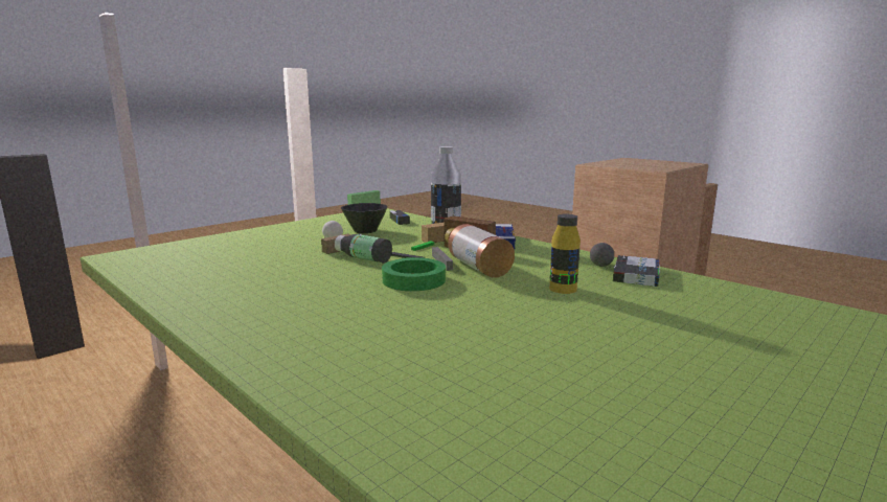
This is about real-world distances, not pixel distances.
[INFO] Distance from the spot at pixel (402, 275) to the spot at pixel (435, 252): 7 in
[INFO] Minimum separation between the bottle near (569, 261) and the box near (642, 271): 3 in
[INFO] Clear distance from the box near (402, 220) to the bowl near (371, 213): 2 in
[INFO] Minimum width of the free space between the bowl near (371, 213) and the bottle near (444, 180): 4 in
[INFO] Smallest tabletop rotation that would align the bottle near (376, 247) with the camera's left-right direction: 31°
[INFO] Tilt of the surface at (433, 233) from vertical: 0°
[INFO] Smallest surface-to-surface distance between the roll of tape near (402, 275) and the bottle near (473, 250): 2 in
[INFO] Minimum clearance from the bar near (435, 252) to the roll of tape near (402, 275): 1 in
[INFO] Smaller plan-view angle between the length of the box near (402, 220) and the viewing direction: 21°
